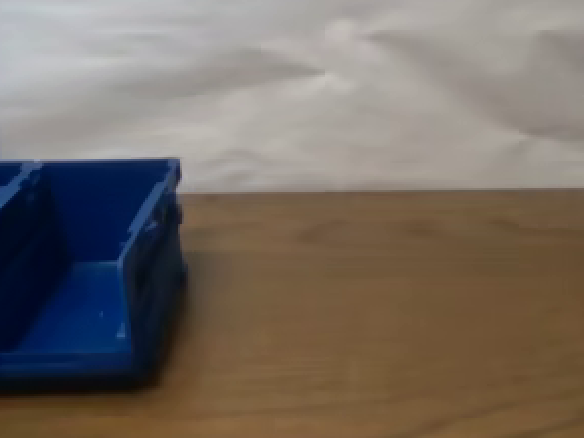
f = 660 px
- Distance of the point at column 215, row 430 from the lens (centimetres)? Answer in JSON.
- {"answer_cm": 35}
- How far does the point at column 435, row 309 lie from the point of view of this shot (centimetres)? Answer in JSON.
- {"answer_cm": 43}
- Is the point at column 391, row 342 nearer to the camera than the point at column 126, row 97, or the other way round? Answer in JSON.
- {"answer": "point at column 391, row 342"}
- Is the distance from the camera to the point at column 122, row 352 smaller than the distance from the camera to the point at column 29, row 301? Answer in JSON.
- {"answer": true}
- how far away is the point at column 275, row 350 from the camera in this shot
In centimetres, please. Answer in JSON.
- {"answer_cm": 41}
